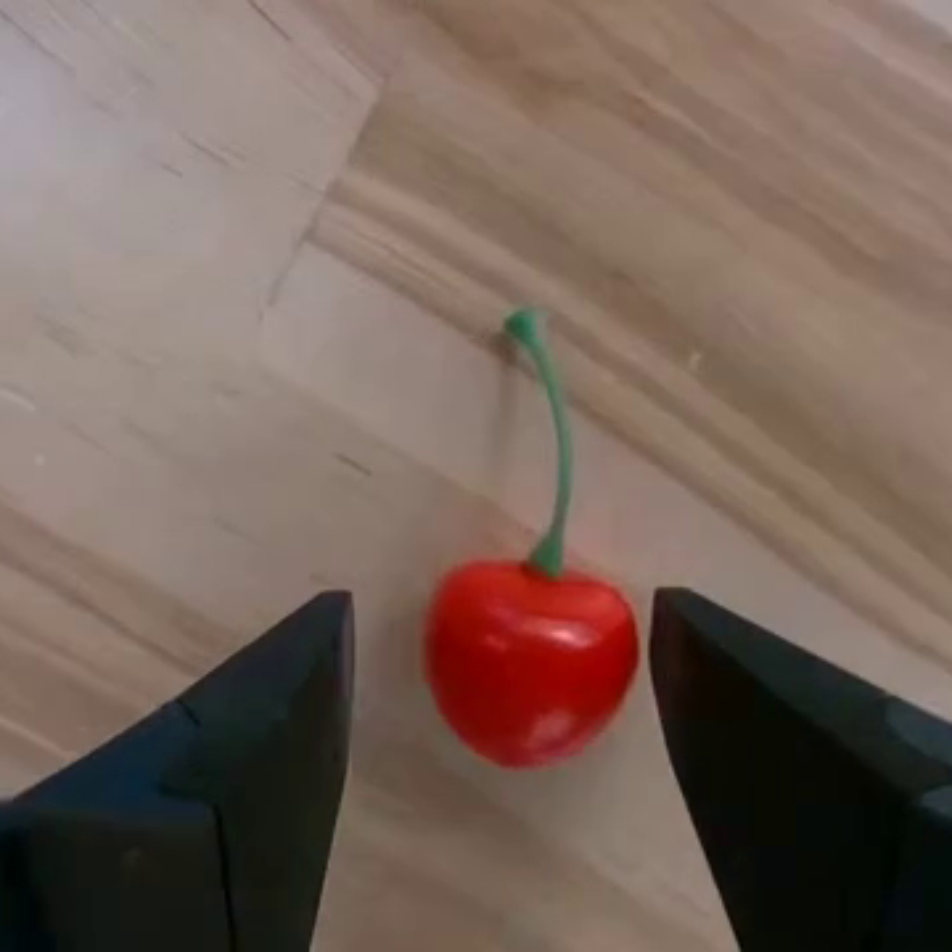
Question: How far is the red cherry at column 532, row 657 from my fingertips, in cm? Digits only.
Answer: 0.5

